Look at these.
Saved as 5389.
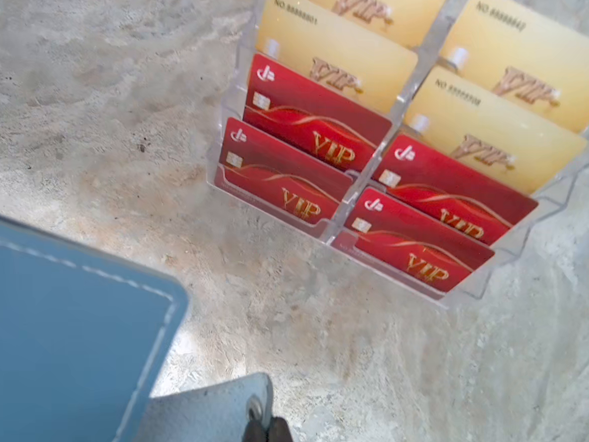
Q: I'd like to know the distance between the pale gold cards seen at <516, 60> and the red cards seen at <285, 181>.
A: Approx. 13.6 cm.
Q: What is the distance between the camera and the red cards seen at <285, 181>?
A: Approx. 23.0 cm.
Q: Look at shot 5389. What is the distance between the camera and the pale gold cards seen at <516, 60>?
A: Approx. 19.4 cm.
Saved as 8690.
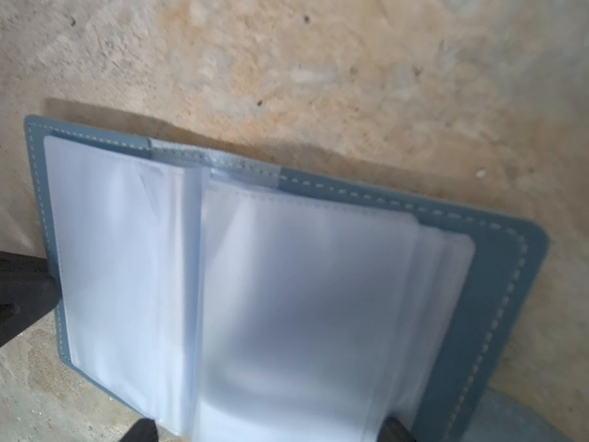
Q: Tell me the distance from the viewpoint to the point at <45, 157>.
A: Approx. 11.9 cm.
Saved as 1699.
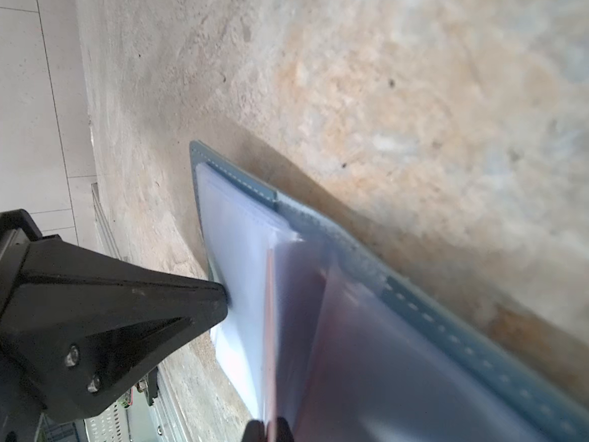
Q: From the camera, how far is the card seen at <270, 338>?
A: Approx. 12.0 cm.
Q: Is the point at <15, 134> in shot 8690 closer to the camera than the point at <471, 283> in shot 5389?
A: Yes.
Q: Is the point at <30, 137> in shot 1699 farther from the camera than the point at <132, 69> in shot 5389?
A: Yes.
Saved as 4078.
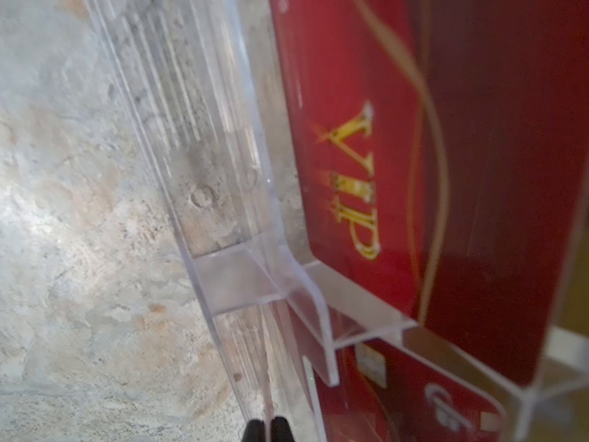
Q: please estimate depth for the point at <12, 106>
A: Approx. 8.1 cm.
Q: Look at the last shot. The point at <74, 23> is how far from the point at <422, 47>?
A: Approx. 8.0 cm.
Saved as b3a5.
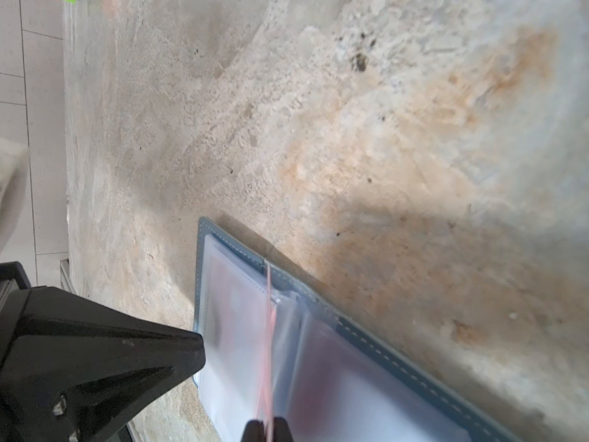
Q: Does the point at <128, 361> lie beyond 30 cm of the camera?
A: No.
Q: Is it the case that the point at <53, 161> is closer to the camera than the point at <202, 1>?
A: No.
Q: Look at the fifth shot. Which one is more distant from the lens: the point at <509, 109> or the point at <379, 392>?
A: The point at <379, 392>.
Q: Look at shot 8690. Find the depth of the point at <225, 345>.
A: Approx. 10.0 cm.
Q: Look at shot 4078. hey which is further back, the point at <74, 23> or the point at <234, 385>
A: The point at <234, 385>.
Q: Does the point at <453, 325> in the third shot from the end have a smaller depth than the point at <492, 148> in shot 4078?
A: No.
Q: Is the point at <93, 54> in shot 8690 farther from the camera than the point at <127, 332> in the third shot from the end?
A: No.
